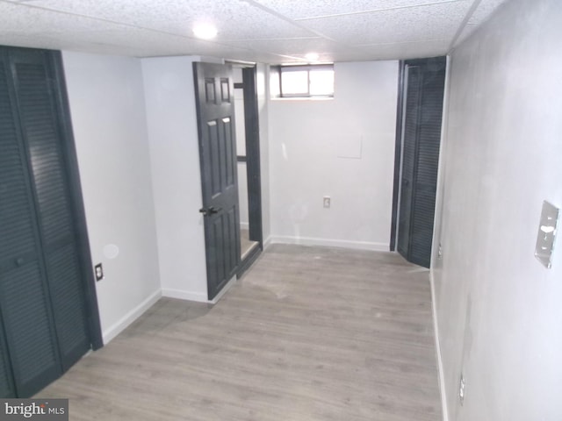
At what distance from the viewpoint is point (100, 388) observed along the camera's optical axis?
285cm

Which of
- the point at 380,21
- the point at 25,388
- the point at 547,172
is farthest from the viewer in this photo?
the point at 25,388

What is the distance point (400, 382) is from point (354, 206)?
259 cm

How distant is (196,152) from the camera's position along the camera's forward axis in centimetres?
364

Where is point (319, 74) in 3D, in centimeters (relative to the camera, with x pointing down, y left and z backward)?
(-162, -46, -503)

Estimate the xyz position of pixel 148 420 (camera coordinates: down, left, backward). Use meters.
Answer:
(1.29, 0.81, -2.57)

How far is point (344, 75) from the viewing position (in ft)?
15.7

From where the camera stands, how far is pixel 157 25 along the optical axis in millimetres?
1718

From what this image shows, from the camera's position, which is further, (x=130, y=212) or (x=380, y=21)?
(x=130, y=212)

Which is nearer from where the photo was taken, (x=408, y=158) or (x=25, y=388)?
(x=25, y=388)

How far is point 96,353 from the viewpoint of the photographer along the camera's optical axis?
3.23m

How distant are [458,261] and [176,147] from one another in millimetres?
2475

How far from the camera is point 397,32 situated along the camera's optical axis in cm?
203

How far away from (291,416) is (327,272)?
217cm

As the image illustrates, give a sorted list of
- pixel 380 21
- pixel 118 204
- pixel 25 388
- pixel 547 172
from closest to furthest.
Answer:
pixel 547 172 → pixel 380 21 → pixel 25 388 → pixel 118 204

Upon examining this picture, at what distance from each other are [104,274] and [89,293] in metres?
0.18

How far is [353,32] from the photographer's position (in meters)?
1.97

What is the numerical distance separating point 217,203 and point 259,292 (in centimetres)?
100

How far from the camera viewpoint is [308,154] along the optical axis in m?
5.14

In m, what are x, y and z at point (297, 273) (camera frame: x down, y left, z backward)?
(0.69, -0.18, -4.62)

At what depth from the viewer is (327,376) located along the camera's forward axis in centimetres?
294

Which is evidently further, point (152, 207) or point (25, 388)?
point (152, 207)

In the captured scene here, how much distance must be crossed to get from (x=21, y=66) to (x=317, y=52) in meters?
1.95
